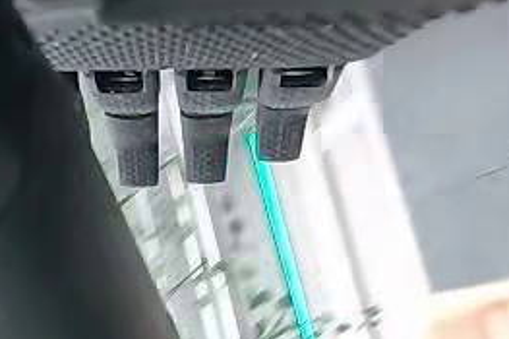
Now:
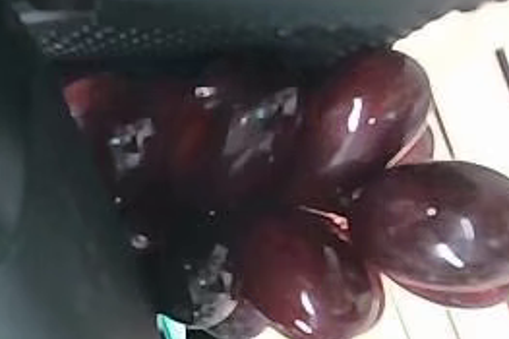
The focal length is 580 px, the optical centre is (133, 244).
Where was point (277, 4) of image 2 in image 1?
on the gripper
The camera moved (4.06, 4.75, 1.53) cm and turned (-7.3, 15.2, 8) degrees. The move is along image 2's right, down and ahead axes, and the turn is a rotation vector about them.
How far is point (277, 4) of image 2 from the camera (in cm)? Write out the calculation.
Same point in image 1: it moves with the camera, so can't triangulate
Estimated depth ≈ 6.6 cm
